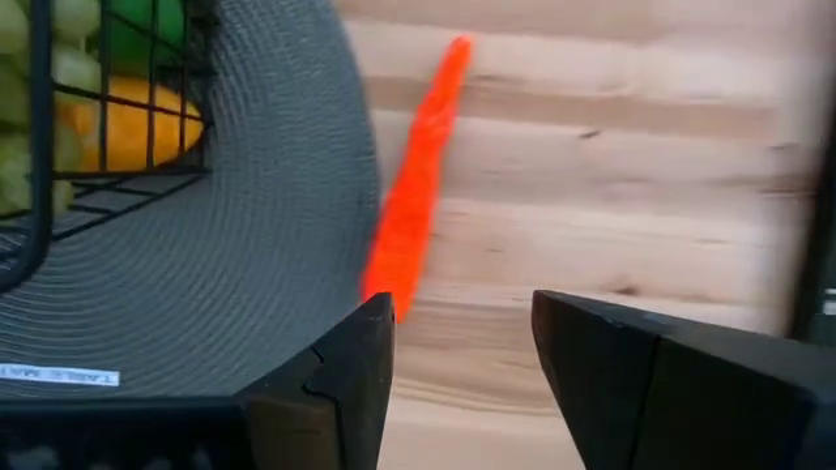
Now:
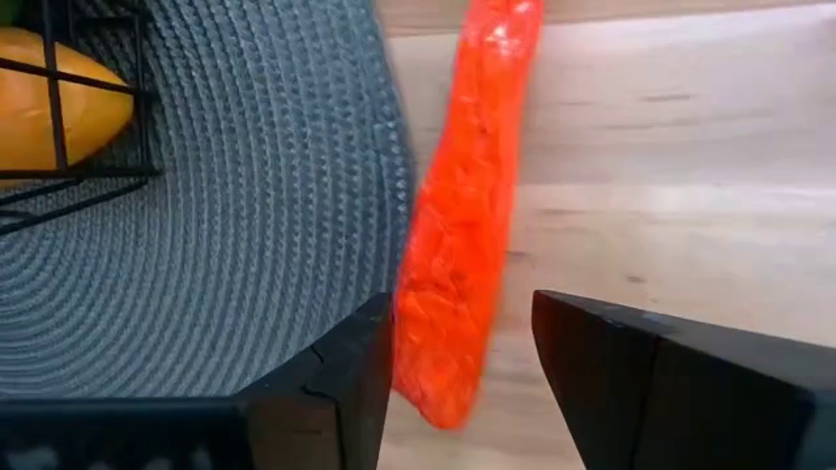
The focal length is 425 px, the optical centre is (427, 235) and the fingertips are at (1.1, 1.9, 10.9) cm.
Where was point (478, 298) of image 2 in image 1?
[414, 257]
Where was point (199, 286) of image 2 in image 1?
[228, 248]
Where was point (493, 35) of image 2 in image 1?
[431, 122]
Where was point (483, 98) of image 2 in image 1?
[424, 154]
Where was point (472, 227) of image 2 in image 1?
[413, 219]
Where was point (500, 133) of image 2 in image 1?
[431, 173]
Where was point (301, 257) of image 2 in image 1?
[304, 230]
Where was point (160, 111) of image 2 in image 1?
[213, 132]
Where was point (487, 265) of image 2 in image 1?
[420, 240]
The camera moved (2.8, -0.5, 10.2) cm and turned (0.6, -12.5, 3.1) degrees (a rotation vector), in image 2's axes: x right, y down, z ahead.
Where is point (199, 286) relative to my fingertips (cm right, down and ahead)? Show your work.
Match in image 1: (228, 248)
Lens distortion: small
With the camera's turn undone = (228, 248) rotated by (-0.6, 12.5, -3.1) degrees = (333, 259)
Disparity in x = 333 − 199 = 134 px
Pixels from centre = 333 − 427 = -94 px
Depth = (focal length × move right − pixels from centre × move ahead) ÷ disparity = (425 × 2.8 − (-94) × 10.2) ÷ 134 = (1190 − (-958.8)) ÷ 134 = 2148.8 ÷ 134 = 16.0 cm
Right of the camera = (x − centre x) × depth ÷ focal length = (199 − 427) × 16.0 ÷ 425 = -8.6 cm
Down from the camera = (y − centre y) × depth ÷ focal length = (286 − 235) × 16.0 ÷ 425 = 1.9 cm
From the fingertips = (right, down, depth) − fingertips = (-8.6, 1.9, 16.0) − (1.1, 1.9, 10.9) = (-9.7, 0.0, 5.1) cm
Would closing now pinch that exact spot? no
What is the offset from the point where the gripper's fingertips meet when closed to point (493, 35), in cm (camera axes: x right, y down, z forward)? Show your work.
Match in image 1: (431, 122)
Lens distortion: small
With the camera's turn undone = (431, 122) rotated by (-0.6, 12.5, -3.1) degrees = (519, 121)
Disparity in y = 121 − 35 = 86 px
Pixels from centre = 121 − 235 = -114 px
Depth = (focal length × move down − pixels from centre × move ahead) ÷ disparity = (425 × (-0.5) − (-114) × 10.2) ÷ 86 = (-212.5 − (-1162.8)) ÷ 86 = 950.3 ÷ 86 = 11.0 cm
Right of the camera = (x − centre x) × depth ÷ focal length = (493 − 427) × 11.0 ÷ 425 = 1.7 cm
Down from the camera = (y − centre y) × depth ÷ focal length = (35 − 235) × 11.0 ÷ 425 = -5.2 cm
From the fingertips = (right, down, depth) − fingertips = (1.7, -5.2, 11.0) − (1.1, 1.9, 10.9) = (0.6, -7.1, 0.1) cm
Would closing now pinch that exact spot? no
